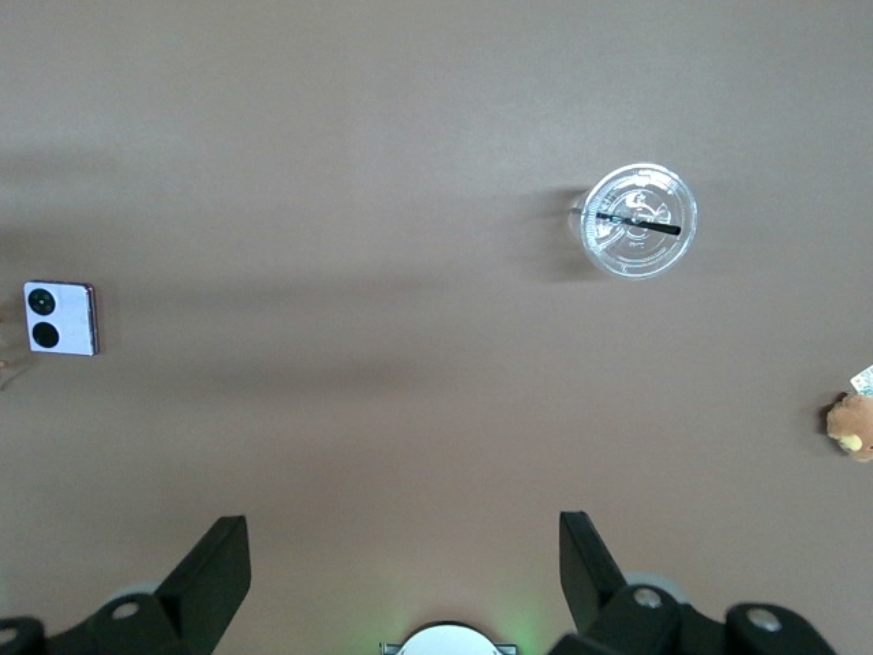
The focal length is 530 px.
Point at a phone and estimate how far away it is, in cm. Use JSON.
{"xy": [62, 318], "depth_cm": 60.7}
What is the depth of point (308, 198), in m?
0.587
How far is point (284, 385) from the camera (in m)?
0.638
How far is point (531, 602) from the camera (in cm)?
69.7
